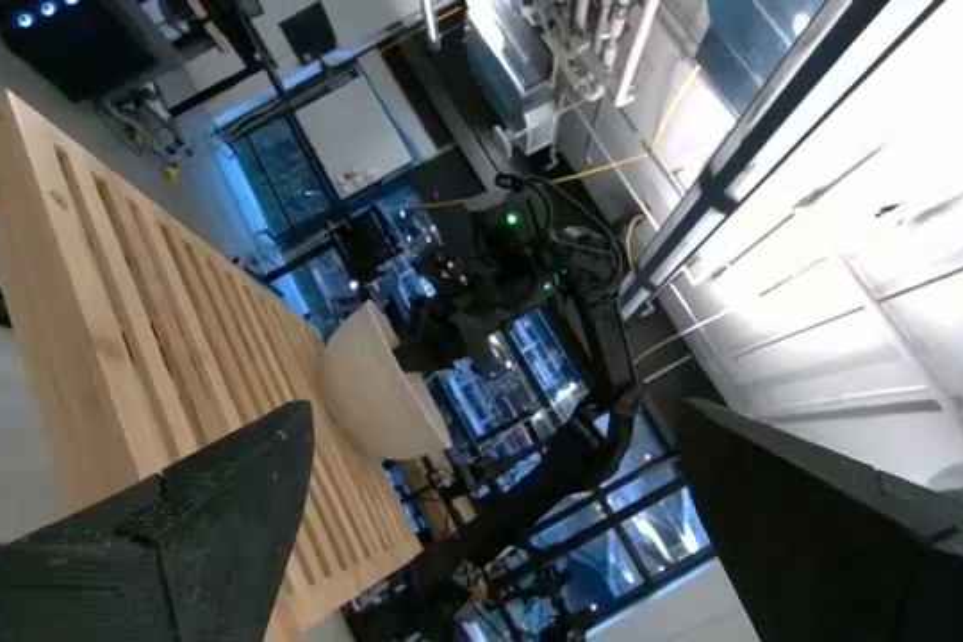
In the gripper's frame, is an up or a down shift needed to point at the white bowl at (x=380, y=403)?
The gripper should go down.
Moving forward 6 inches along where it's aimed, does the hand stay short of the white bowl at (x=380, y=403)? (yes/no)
yes
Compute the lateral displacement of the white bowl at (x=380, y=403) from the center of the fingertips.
Estimate: 66 millimetres left.
